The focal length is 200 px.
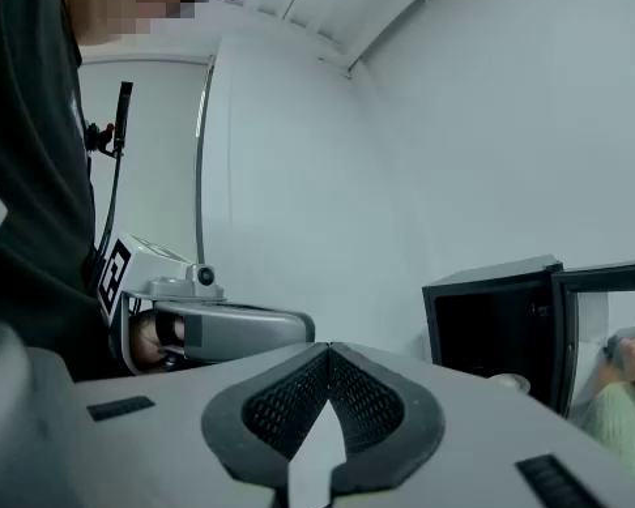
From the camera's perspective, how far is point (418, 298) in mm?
1023

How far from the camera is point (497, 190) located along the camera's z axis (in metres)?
0.68

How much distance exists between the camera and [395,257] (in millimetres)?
1016

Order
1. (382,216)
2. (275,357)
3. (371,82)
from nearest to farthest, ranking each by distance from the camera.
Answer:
1. (275,357)
2. (382,216)
3. (371,82)

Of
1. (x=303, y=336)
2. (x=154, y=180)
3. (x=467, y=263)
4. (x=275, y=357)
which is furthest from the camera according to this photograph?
(x=467, y=263)

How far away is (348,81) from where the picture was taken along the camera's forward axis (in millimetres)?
1316

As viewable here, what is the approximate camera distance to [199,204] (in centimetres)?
62.3

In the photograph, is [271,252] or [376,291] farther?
[376,291]

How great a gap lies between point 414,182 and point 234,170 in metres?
0.96

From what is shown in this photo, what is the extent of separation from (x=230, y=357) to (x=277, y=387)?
5.3 cm

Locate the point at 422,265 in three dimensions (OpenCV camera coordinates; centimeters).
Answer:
(58.2, 6.7, 100.9)

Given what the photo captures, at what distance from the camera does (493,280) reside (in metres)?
0.37

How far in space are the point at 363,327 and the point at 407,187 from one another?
83.7 cm

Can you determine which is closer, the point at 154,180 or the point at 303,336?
the point at 303,336

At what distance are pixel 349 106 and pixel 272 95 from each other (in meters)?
0.60

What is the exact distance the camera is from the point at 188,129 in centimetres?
76.8

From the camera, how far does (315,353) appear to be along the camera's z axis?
0.10 m

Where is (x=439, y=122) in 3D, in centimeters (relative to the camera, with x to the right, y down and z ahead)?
(68.5, -75.1, 87.3)

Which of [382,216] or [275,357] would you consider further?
[382,216]

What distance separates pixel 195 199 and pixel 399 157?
1137mm

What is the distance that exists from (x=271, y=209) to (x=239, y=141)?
34.0 centimetres

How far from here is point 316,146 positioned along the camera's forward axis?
3.110ft

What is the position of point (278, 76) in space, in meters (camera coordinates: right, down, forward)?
(-0.252, -1.091, 0.959)
